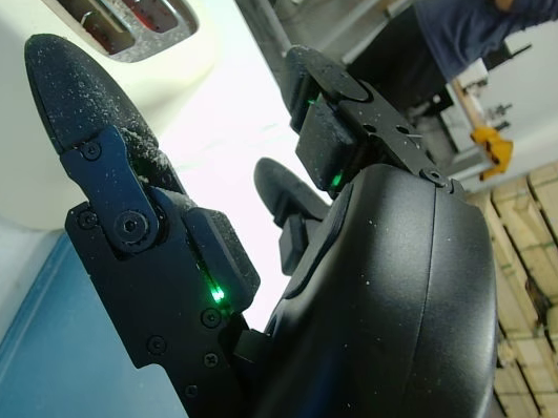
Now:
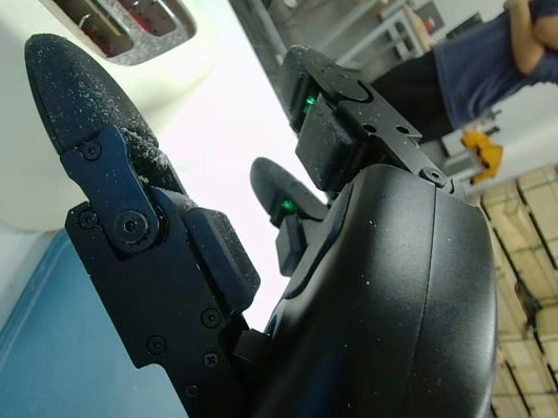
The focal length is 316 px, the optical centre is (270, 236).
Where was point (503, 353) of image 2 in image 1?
[514, 351]
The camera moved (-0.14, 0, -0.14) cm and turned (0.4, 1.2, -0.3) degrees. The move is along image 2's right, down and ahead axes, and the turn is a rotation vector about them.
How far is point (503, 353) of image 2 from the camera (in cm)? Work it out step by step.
Same point in image 1: (514, 351)
Lens distortion: small
Without the rotation = (514, 351) rotated by (-0.4, -1.2, 0.3) degrees = (504, 353)
Parallax in x = 504 − 503 = 1 px, too small to triangulate
Estimated depth ≈ 312.7 cm
